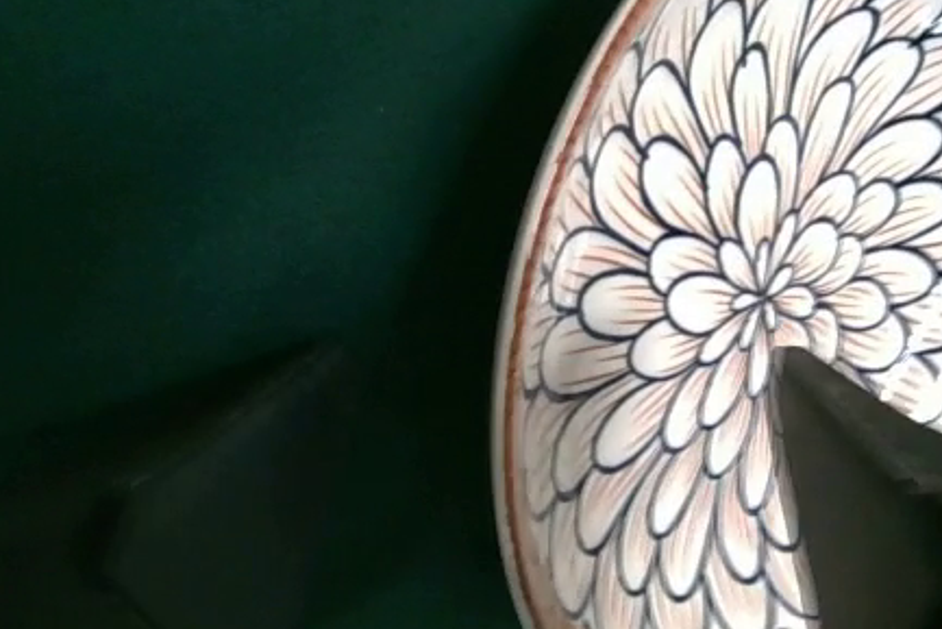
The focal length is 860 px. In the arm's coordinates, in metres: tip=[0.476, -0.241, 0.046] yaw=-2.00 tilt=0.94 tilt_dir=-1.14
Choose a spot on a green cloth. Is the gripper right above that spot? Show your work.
Green cloth: at (259, 3)
Going straight down, the gripper lands at: (470, 330)
Error right in the image ≈ -0.038 m
Error up in the image ≈ 0.059 m
Image right, in the arm's axes = (cos(yaw), sin(yaw)) = (cos(-2.00), sin(-2.00)) = (-0.416, -0.909)
Image up, in the arm's axes = (-sin(yaw), cos(yaw)) = (0.909, -0.416)
Move = error right · image right + error up · image up = -0.038 · (-0.416, -0.909) + 0.059 · (0.909, -0.416) = (0.069, 0.010) m
Target = tip + move = (0.476, -0.241) + (0.069, 0.010) = (0.545, -0.231) m
Length of the move = √(0.069² + 0.010²) = 0.070 m
Lined up (within 0.02 m)? 0.070 ≥ 0.02, so no
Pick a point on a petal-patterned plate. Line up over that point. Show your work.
Petal-patterned plate: at (801, 151)
Going straight down, the gripper lands at: (470, 330)
Error right in the image ≈ 0.094 m
Error up in the image ≈ 0.030 m
Image right, in the arm's axes = (cos(yaw), sin(yaw)) = (cos(-2.00), sin(-2.00)) = (-0.416, -0.909)
Image up, in the arm's axes = (-sin(yaw), cos(yaw)) = (0.909, -0.416)
Move = error right · image right + error up · image up = 0.094 · (-0.416, -0.909) + 0.030 · (0.909, -0.416) = (-0.012, -0.098) m
Target = tip + move = (0.476, -0.241) + (-0.012, -0.098) = (0.464, -0.339) m
Length of the move = √((-0.012)² + (-0.098)²) = 0.099 m
Lined up to begin with (within 0.02 m)? 0.099 ≥ 0.02, so no
